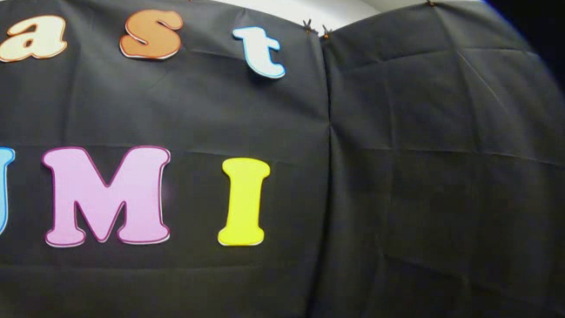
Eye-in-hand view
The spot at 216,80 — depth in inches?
38 inches
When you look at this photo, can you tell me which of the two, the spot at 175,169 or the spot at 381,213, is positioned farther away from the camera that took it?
The spot at 381,213
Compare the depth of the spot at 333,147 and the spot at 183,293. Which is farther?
The spot at 333,147
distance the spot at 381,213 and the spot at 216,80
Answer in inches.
30 inches
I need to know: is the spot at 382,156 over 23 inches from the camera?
Yes
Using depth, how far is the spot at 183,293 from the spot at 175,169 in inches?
18 inches
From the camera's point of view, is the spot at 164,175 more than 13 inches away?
Yes
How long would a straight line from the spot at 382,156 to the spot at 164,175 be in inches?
30 inches
